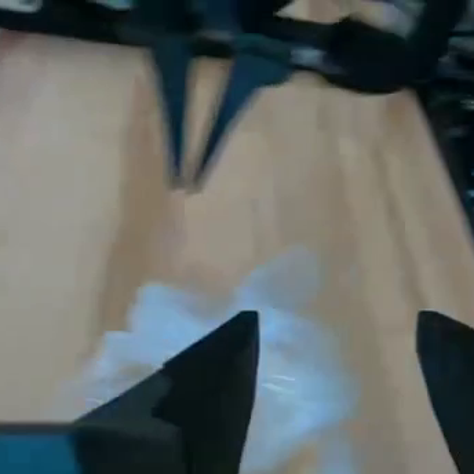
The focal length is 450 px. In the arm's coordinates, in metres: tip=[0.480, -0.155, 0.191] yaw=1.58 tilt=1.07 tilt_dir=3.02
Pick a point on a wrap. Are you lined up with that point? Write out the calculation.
Wrap: pixel (298, 375)
Spot straight below the gripper: below the image
Gap right in the image ~ 0.033 m
Gap up in the image ~ 0.075 m
Image right, in the arm's axes = (cos(yaw), sin(yaw)) = (cos(1.58), sin(1.58)) = (-0.009, 1.000)
Image up, in the arm's axes = (-sin(yaw), cos(yaw)) = (-1.000, -0.009)
Move = gap right * image right + gap up * image up = 0.033 * (-0.009, 1.000) + 0.075 * (-1.000, -0.009) = (-0.075, 0.032) m
Target = tip + move = (0.480, -0.155) + (-0.075, 0.032) = (0.405, -0.123) m
Length of the move = sqrt((-0.075)**2 + 0.032**2) = 0.082 m
Lined up (within 0.02 m)? 0.082 >= 0.02, so no
